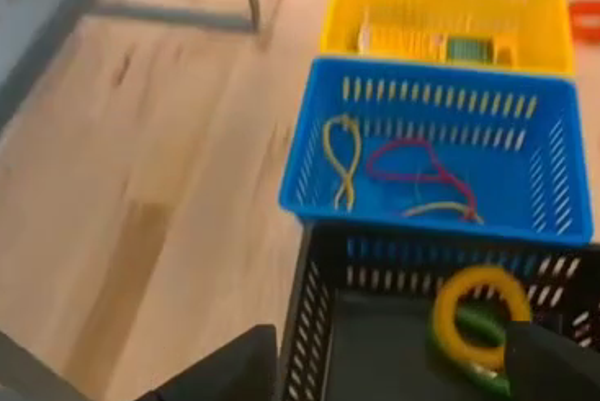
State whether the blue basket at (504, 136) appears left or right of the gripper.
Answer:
right
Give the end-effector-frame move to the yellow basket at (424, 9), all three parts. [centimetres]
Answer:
right 4.4, then up 9.3, then forward 33.9
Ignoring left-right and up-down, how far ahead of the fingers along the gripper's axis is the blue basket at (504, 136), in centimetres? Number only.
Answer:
24.9
